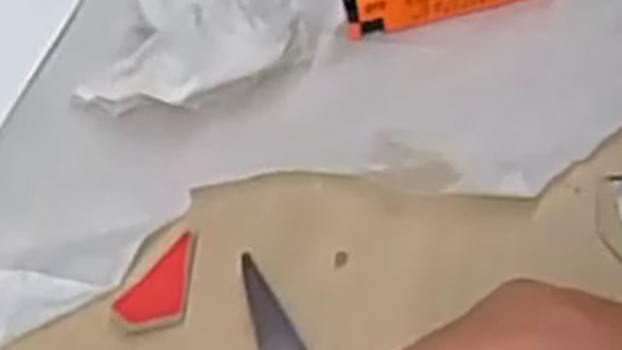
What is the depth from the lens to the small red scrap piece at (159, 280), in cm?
41.8
